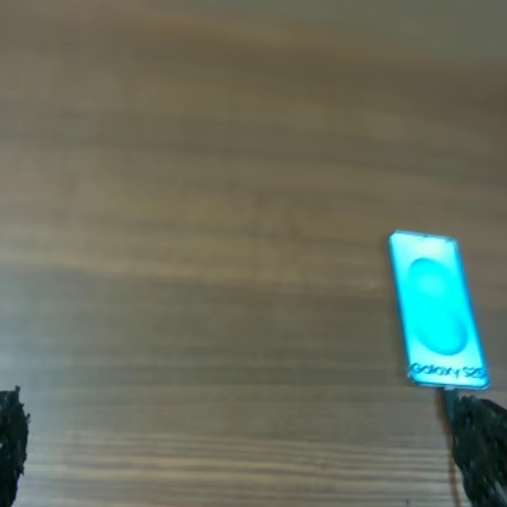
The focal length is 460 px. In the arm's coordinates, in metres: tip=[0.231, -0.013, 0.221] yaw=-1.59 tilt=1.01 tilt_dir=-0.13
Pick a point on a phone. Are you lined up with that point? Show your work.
Phone: at (443, 351)
Spot straight below the gripper: (179, 496)
Gap right in the image ≈ 0.210 m
Gap up in the image ≈ 0.111 m
Image right, in the arm's axes = (cos(yaw), sin(yaw)) = (cos(-1.59), sin(-1.59)) = (-0.019, -1.000)
Image up, in the arm's axes = (-sin(yaw), cos(yaw)) = (1.000, -0.019)
Move = gap right × image right + gap up × image up = 0.210 × (-0.019, -1.000) + 0.111 × (1.000, -0.019) = (0.107, -0.212) m
Goal = tip + move = (0.231, -0.013) + (0.107, -0.212) = (0.338, -0.225) m
Length of the move = √(0.107² + (-0.212)²) = 0.237 m
Lined up (within 0.02 m)? 0.237 ≥ 0.02, so no
